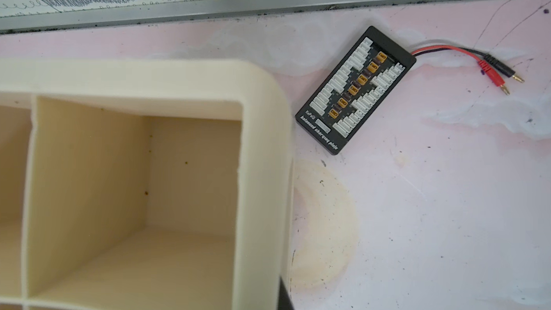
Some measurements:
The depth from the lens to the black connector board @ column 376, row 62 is 0.316 meters.
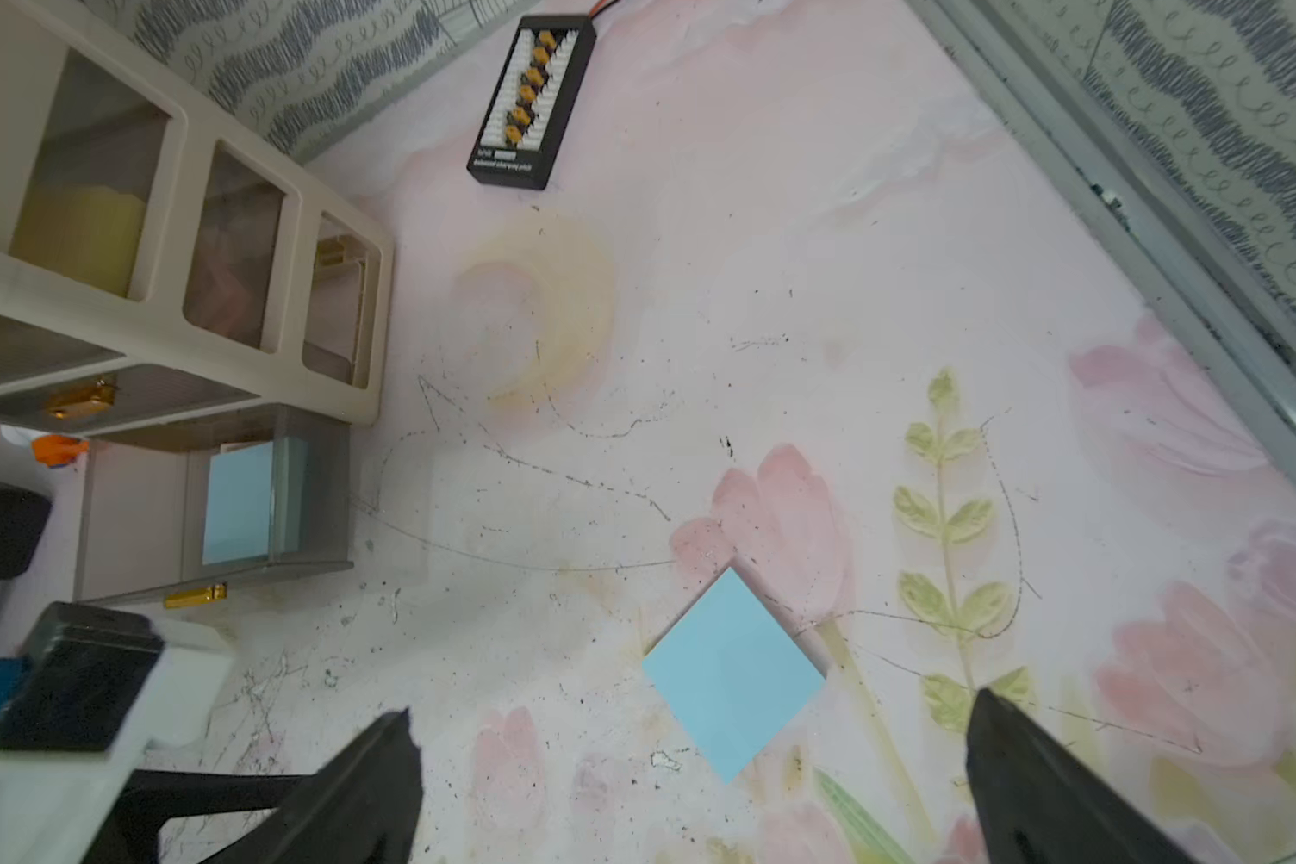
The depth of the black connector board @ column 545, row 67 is 0.475 meters.
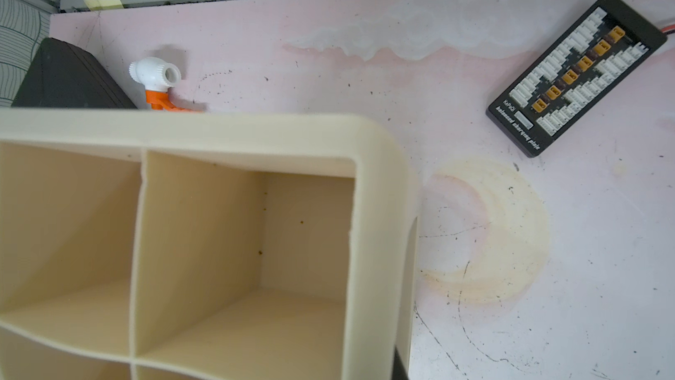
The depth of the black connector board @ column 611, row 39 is 0.259 meters.
